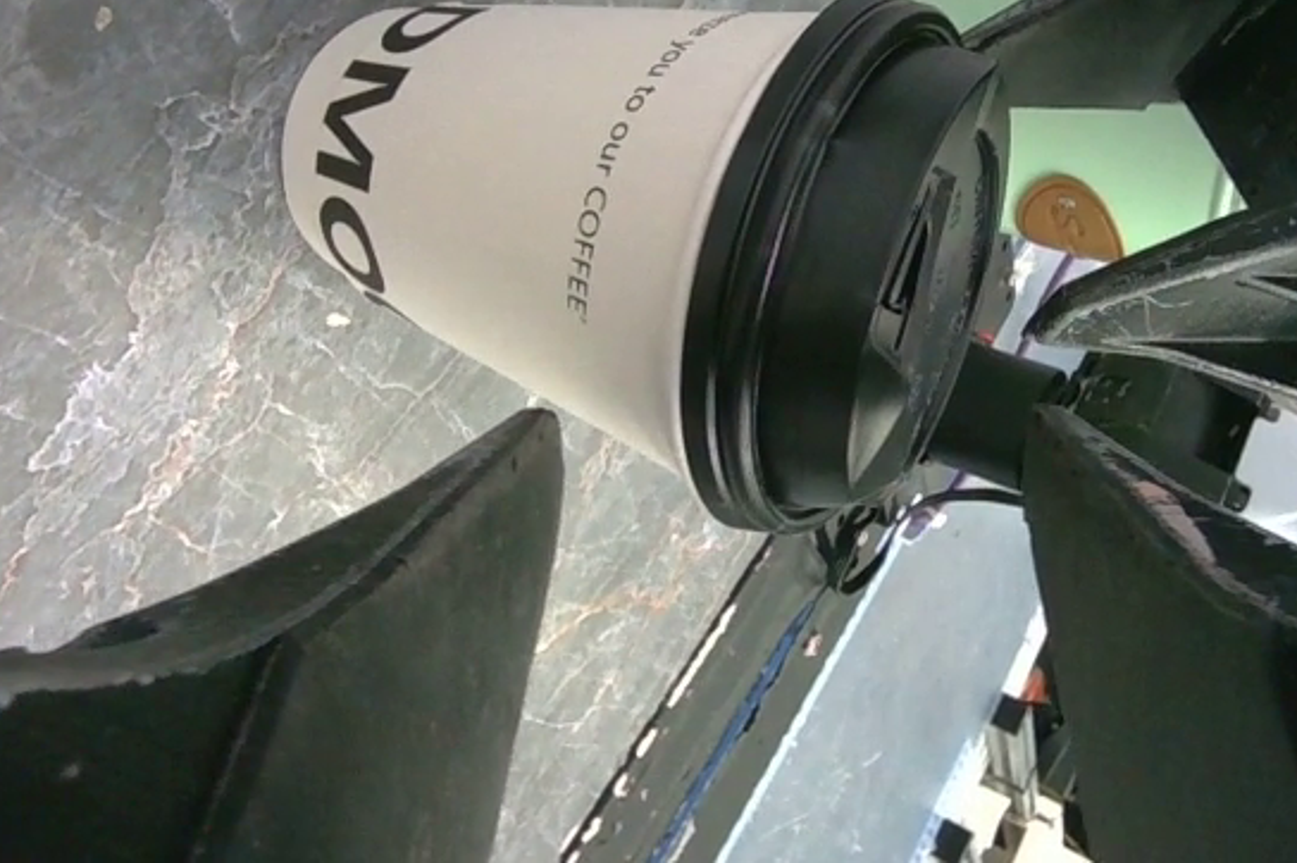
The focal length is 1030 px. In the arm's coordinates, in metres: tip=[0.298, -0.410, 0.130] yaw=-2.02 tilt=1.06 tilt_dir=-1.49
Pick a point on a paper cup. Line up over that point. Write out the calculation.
Paper cup: at (661, 201)
Spot straight below the gripper: (397, 290)
Offset right in the image ≈ -0.007 m (measured in the arm's xy plane; from this camera angle, the point appears right of the landing spot)
Offset up in the image ≈ 0.032 m
Image right, in the arm's axes = (cos(yaw), sin(yaw)) = (cos(-2.02), sin(-2.02)) = (-0.434, -0.901)
Image up, in the arm's axes = (-sin(yaw), cos(yaw)) = (0.901, -0.434)
Move = offset right * image right + offset up * image up = -0.007 * (-0.434, -0.901) + 0.032 * (0.901, -0.434) = (0.032, -0.008) m
New position = tip + move = (0.298, -0.410) + (0.032, -0.008) = (0.330, -0.418) m
Length of the move = sqrt(0.032^2 + (-0.008)^2) = 0.033 m
Lined up to begin with (within 0.02 m)? 0.033 >= 0.02, so no
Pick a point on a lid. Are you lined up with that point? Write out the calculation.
Lid: at (857, 201)
Spot straight below the gripper: (397, 290)
Offset right in the image ≈ 0.004 m
Offset up in the image ≈ 0.034 m
Image right, in the arm's axes = (cos(yaw), sin(yaw)) = (cos(-2.02), sin(-2.02)) = (-0.434, -0.901)
Image up, in the arm's axes = (-sin(yaw), cos(yaw)) = (0.901, -0.434)
Move = offset right * image right + offset up * image up = 0.004 * (-0.434, -0.901) + 0.034 * (0.901, -0.434) = (0.029, -0.018) m
New position = tip + move = (0.298, -0.410) + (0.029, -0.018) = (0.327, -0.428) m
Length of the move = sqrt(0.029^2 + (-0.018)^2) = 0.034 m
Lined up (within 0.02 m)? 0.034 >= 0.02, so no
